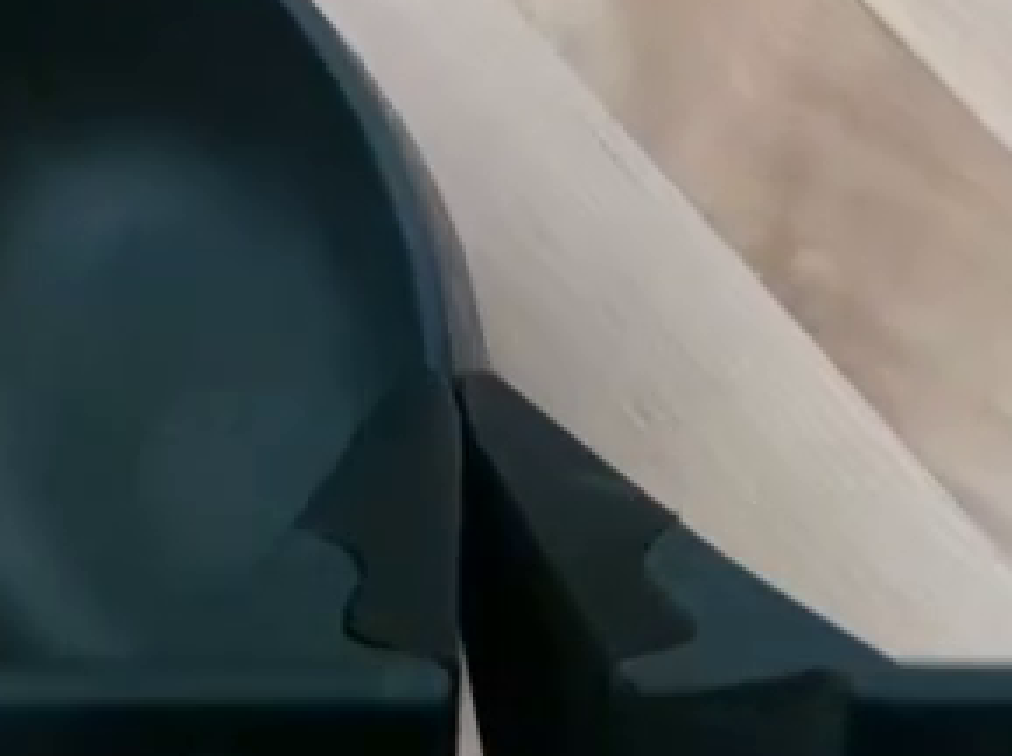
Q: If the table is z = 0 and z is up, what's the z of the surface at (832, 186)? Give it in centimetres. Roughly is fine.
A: ~0 cm.
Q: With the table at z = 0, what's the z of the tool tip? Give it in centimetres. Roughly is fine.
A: ~10 cm.
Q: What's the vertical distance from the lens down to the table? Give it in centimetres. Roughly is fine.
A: ~21 cm.
